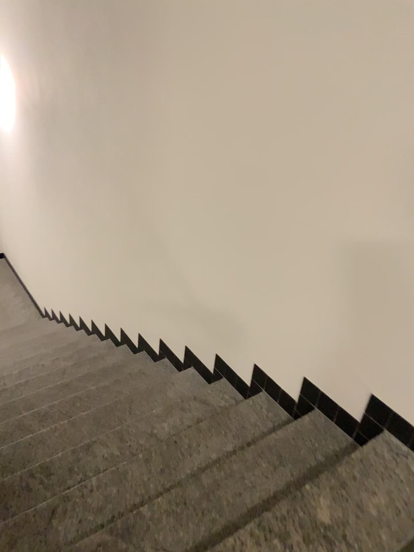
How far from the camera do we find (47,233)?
4719 mm

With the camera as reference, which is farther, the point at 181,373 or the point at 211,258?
the point at 181,373

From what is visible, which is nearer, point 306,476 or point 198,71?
point 306,476

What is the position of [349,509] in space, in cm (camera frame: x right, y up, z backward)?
(45, -75, -143)

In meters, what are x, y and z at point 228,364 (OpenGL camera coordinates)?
(0.12, -0.52, -2.52)

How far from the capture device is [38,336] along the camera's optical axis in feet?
15.1

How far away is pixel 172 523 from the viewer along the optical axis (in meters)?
1.50

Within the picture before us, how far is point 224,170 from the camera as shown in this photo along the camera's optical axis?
7.15 feet

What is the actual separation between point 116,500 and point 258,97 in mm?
1662

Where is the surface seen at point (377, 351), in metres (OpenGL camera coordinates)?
(0.63, -0.30, -1.69)

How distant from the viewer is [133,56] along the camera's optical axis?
2.59 meters

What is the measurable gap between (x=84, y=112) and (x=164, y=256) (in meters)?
1.32

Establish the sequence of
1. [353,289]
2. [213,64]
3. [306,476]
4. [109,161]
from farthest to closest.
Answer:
[109,161] > [213,64] > [353,289] > [306,476]

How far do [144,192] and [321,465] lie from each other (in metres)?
1.89

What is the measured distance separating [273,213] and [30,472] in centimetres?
156

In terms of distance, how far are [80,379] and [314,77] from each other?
2349 millimetres

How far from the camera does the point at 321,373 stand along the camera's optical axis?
6.39ft

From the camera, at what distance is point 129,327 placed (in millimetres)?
3553

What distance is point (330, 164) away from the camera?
1.67 m

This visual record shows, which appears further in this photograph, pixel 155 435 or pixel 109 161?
pixel 109 161

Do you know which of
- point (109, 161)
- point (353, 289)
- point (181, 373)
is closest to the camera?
point (353, 289)

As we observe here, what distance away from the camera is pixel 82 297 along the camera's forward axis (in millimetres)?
4285

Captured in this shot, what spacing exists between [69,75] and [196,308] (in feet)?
6.72
